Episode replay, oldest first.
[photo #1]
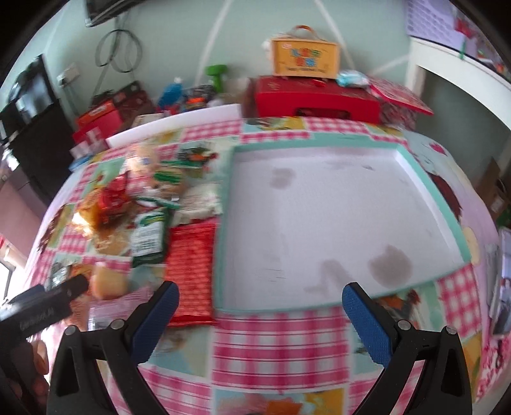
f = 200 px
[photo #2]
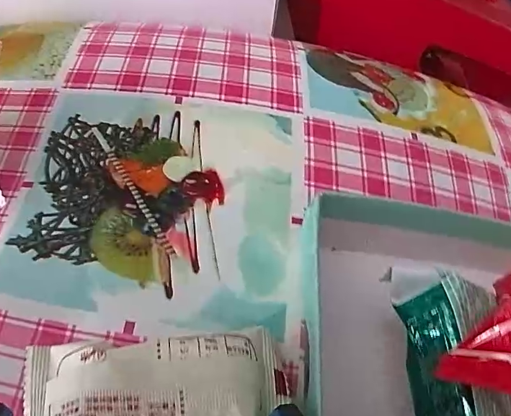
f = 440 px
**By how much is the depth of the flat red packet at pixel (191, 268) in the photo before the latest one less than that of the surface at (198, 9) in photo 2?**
8.6 cm

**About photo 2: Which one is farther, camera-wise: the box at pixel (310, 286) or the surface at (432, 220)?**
the surface at (432, 220)

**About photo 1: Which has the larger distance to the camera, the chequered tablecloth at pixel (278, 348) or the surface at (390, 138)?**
the surface at (390, 138)

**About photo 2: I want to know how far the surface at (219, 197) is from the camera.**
19.1 cm

